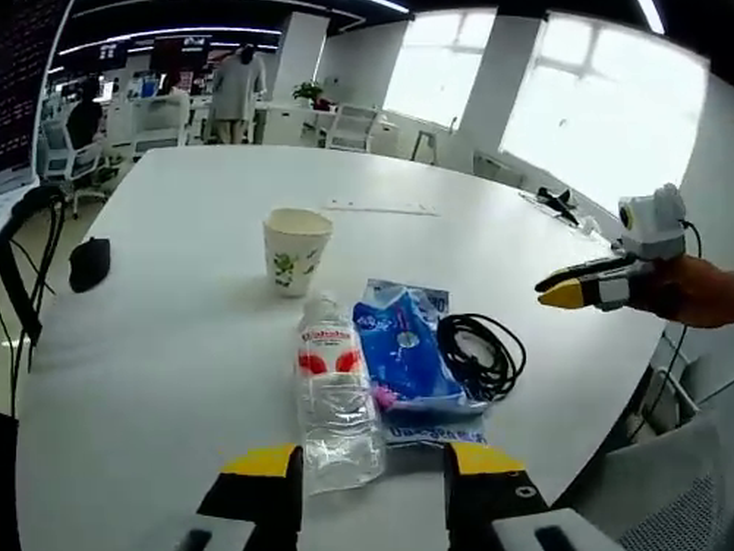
Prompt: In a photo editor, should I drag the paper cup right or left to bring it horizontally closer to the blue plastic packet @ (409, 350)?
Response: right

Prompt: If the picture were flipped upside down, would the white power strip be above the blue plastic packet @ (409, 350)?
Response: no

Prompt: A caption banner slides in from one edge of the photo. From which edge, top or bottom, must it come to cover the paper cup before the blue plastic packet @ (409, 350)?
Response: top

Prompt: Stretching a string straight from the camera to each, which of the white power strip or the paper cup needs less string?
Response: the paper cup

Prompt: Would the blue plastic packet @ (409, 350) need a longer hook than the white power strip to pull it in to the camera?
Response: no

Prompt: Moving a pointer leftward across the image, is the paper cup reached after the blue plastic packet @ (409, 350)?
Response: yes

